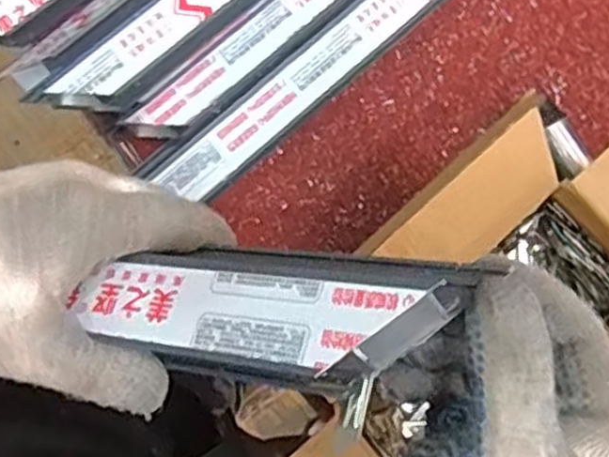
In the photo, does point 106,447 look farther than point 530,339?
Yes

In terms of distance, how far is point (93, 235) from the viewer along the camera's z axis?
12.22 inches

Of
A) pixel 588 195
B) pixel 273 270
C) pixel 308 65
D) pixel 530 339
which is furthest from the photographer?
pixel 308 65

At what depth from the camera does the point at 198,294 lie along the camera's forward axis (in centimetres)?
30.3

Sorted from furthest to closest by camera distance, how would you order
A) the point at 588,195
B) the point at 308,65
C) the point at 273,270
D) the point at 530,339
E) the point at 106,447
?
1. the point at 308,65
2. the point at 588,195
3. the point at 106,447
4. the point at 273,270
5. the point at 530,339

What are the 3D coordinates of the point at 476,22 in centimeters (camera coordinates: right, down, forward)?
(13.1, -15.6, 53.6)

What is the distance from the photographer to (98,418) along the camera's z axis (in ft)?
1.265

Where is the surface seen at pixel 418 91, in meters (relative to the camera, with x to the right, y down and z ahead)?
(0.085, -0.102, 0.535)

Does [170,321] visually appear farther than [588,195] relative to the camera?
No

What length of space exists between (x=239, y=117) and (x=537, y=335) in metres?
0.297

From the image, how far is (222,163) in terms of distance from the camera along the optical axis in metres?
0.506

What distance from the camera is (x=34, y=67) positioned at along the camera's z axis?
0.525 metres

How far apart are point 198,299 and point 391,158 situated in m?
0.267

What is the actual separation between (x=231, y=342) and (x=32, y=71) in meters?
0.331

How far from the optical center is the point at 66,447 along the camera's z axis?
35.4cm

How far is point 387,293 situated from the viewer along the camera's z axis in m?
0.269

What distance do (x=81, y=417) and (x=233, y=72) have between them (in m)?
0.246

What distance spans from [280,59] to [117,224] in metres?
0.235

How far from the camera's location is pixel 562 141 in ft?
1.602

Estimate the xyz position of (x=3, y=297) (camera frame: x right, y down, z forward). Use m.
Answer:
(-0.117, 0.026, 0.299)

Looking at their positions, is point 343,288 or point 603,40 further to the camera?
point 603,40

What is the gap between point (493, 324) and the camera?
0.875 ft

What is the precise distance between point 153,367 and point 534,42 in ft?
1.230
